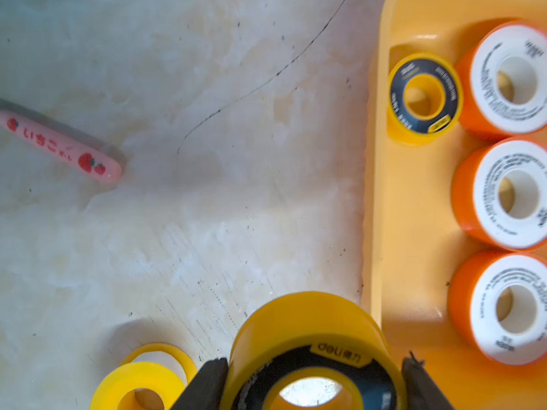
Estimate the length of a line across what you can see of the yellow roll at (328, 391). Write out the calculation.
True size ≈ 4.7 cm
Endpoints: (224, 391), (403, 391)
Size in the image = 403 - 224 = 179 px
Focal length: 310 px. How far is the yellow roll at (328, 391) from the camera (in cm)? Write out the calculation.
Depth = focal length · true size / size in the image = 310 · 4.7 / 179 = 8.1 cm
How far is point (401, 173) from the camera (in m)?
0.215
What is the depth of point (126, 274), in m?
0.203
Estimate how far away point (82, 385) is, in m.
0.201
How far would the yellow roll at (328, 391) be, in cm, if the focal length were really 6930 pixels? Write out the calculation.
Depth = focal length · true size / size in the image = 6930 · 4.7 / 179 = 182.0 cm
